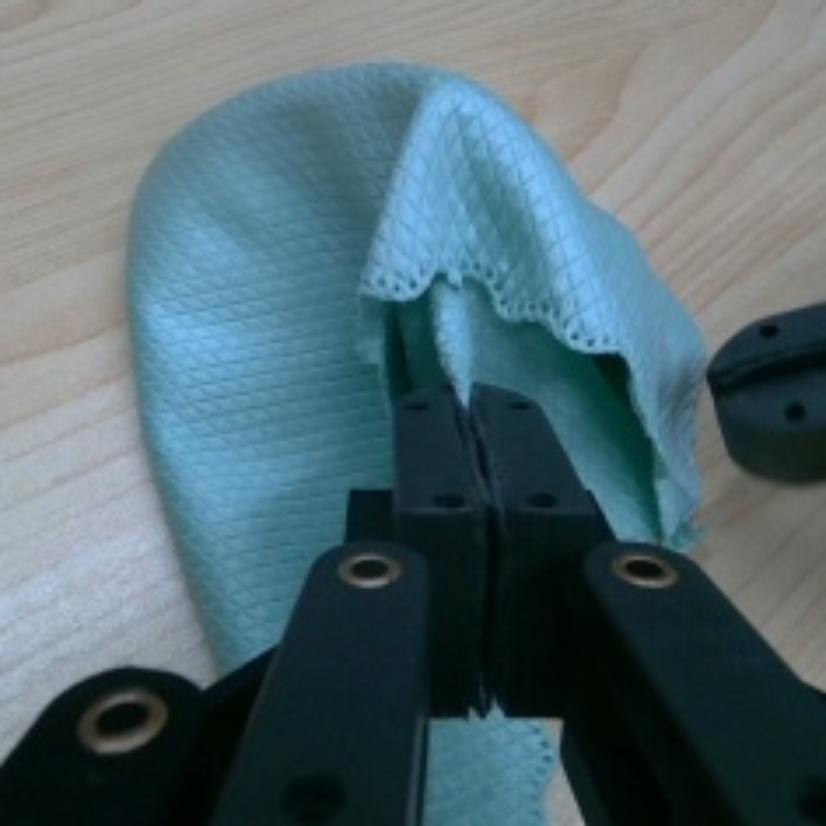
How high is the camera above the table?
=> Approximately 126 mm.
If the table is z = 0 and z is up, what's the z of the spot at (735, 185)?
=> Approximately 0 mm.
